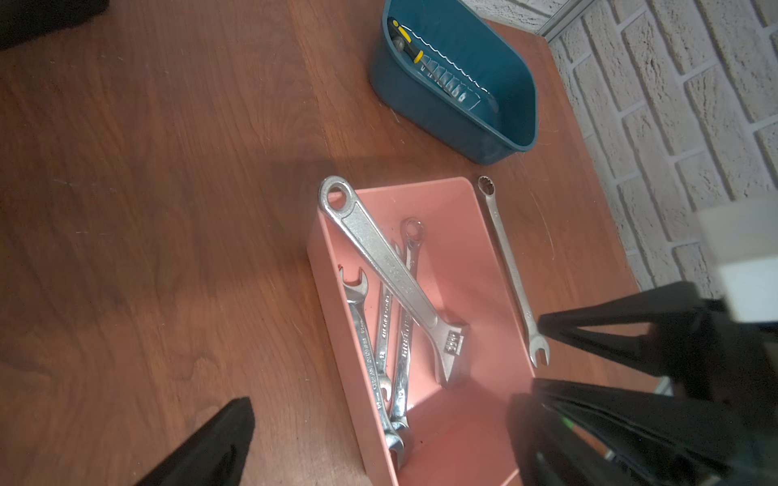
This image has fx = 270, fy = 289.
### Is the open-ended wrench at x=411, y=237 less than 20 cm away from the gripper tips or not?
No

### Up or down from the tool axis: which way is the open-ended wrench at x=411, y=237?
Down

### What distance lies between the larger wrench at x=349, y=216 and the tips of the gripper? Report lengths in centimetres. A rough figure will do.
About 13 cm

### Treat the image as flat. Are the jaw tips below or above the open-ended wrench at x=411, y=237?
Below

